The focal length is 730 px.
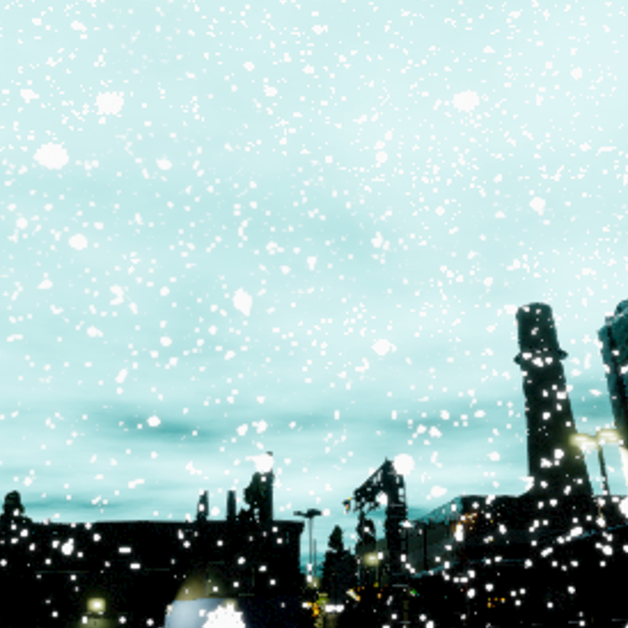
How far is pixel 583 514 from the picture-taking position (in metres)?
56.7

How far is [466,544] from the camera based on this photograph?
52709 mm

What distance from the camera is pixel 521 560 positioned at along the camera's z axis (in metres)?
53.5

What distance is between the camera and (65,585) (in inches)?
2088

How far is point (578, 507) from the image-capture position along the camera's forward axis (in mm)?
56556

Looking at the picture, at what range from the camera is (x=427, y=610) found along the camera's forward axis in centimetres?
5240

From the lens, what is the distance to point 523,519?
56.0 metres
